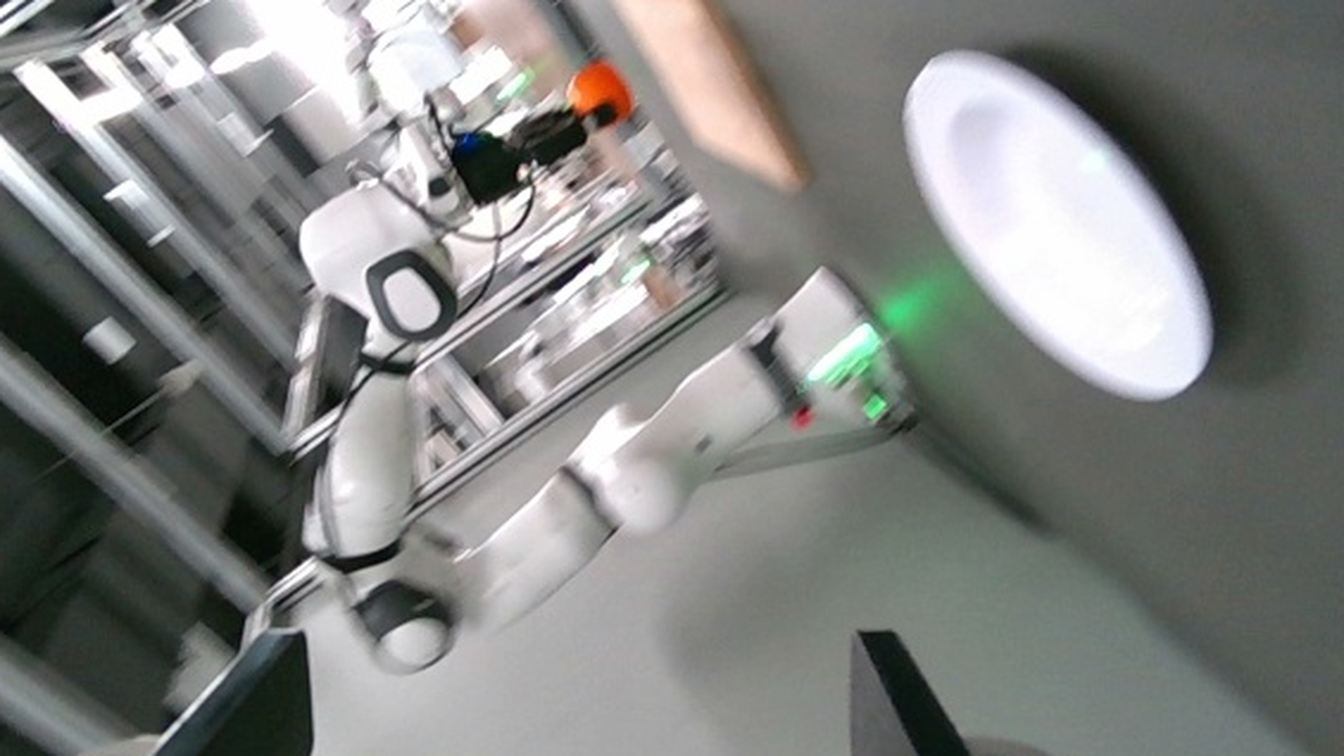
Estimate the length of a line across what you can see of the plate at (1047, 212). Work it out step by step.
True size: about 21.2 cm
Opposite edges: (930, 65), (1187, 387)
Size in pixels = sqrt((1187 - 930)^2 + (387 - 65)^2) = 412 px
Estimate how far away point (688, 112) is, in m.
1.258
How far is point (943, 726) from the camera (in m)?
0.119
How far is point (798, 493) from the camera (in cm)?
123.9
